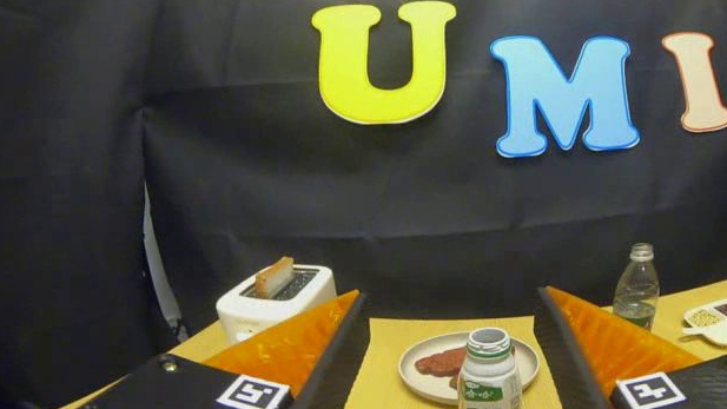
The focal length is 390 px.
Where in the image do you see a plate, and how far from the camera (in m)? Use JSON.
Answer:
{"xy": [418, 370], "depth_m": 0.515}

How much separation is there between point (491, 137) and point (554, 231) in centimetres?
26.8

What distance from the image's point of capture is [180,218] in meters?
0.836

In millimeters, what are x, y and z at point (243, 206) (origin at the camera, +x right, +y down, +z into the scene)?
(-263, 13, 815)

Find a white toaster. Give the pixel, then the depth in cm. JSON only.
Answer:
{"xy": [275, 297], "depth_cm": 49.7}

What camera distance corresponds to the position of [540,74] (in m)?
0.720

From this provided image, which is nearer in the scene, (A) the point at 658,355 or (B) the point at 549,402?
(A) the point at 658,355

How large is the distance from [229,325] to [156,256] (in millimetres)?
573

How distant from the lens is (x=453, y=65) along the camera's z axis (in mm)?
748

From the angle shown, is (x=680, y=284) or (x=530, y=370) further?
(x=680, y=284)

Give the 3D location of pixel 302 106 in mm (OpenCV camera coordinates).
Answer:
(-134, -227, 780)

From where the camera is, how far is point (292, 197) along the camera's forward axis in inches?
31.69

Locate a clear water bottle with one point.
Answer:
(636,289)

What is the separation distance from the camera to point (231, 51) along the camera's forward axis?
0.789 metres

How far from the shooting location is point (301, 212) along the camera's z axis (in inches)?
31.70

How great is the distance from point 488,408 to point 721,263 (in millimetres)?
908

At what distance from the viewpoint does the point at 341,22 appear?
0.759 meters

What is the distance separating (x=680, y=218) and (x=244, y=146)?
102.1cm

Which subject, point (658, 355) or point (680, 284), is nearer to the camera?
point (658, 355)

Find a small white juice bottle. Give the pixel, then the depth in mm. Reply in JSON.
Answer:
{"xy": [490, 393], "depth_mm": 268}

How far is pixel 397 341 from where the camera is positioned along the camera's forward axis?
2.035 feet
